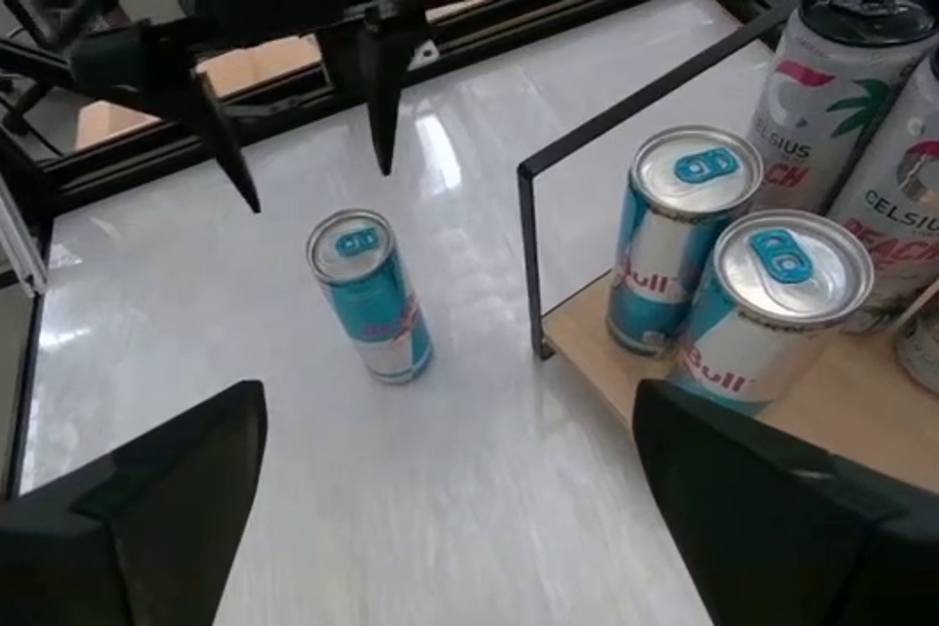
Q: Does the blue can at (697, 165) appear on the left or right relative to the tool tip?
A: Right
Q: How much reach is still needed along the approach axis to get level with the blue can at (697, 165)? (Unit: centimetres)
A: 15.7 cm
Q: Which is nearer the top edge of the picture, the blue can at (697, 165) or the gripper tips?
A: The blue can at (697, 165)
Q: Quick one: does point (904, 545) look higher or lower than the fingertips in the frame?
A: Lower
